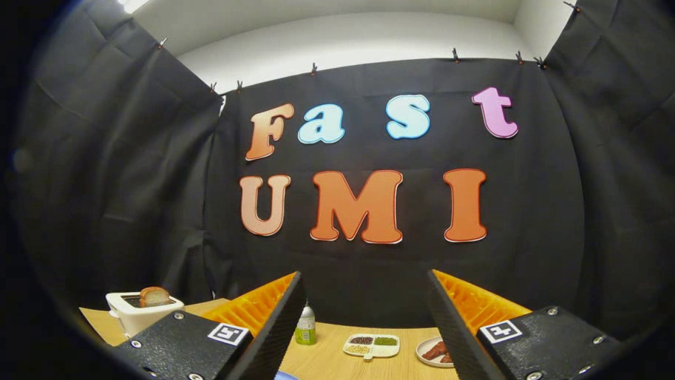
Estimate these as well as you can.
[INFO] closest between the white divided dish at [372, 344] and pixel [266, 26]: The white divided dish at [372, 344]
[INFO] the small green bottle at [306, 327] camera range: 22.8 in
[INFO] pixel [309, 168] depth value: 41.8 in
